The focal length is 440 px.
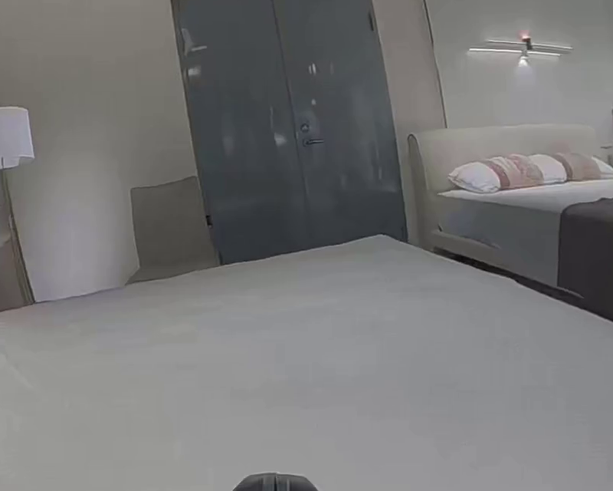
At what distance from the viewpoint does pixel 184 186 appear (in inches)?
86.60

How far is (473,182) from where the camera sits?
2747 mm

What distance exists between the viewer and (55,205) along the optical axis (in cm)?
267.3

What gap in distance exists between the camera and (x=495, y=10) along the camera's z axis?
3155 mm

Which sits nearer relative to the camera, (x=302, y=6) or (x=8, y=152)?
(x=8, y=152)

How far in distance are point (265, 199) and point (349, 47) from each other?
127.5cm

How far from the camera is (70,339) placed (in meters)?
0.888

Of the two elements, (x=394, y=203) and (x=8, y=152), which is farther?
(x=394, y=203)

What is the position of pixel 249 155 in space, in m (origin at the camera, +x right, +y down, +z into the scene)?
(-0.390, -0.626, 2.966)

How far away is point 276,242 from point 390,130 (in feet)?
3.862

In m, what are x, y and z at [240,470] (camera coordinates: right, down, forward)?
(-0.065, 0.221, 0.388)

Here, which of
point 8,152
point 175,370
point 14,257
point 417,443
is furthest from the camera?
point 14,257

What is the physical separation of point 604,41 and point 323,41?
290.6 centimetres

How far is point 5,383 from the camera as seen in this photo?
0.667 m

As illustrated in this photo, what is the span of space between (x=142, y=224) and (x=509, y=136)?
2.713 meters

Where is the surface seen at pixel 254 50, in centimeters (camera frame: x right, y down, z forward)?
(-35.4, -137.2, 286.6)

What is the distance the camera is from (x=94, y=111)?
268.0cm

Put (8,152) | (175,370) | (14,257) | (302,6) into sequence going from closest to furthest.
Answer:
(175,370), (8,152), (14,257), (302,6)

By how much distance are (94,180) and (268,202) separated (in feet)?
3.999

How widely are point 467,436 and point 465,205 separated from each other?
2.442 meters

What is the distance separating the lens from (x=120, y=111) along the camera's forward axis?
8.931 feet

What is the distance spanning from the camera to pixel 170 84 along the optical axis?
109.26 inches

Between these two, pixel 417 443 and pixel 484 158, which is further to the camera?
pixel 484 158
